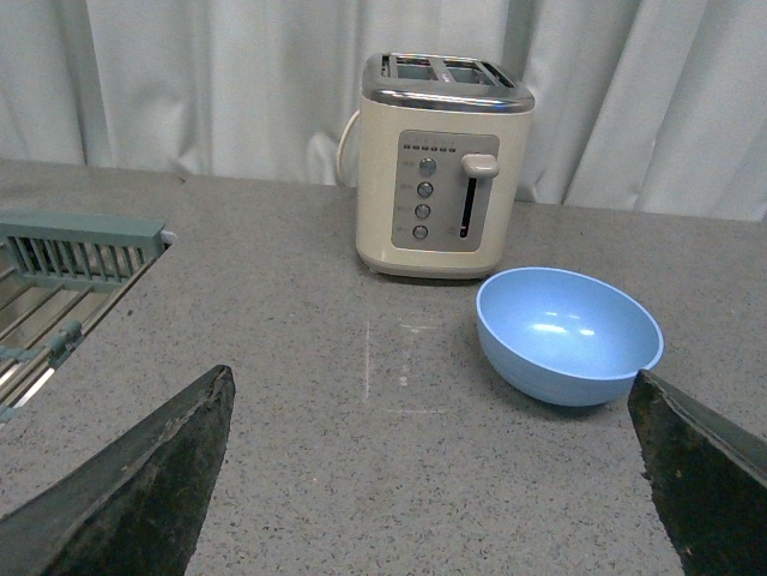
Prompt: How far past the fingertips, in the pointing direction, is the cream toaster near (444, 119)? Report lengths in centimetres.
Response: Roughly 34.0 centimeters.

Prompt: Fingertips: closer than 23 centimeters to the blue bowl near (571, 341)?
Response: No.

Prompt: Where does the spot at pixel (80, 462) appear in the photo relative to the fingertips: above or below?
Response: Below.

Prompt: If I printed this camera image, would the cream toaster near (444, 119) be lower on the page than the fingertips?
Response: No.

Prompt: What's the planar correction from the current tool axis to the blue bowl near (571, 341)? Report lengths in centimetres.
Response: 15.4 centimeters right, 17.6 centimeters down.

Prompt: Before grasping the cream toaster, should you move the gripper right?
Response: Yes.

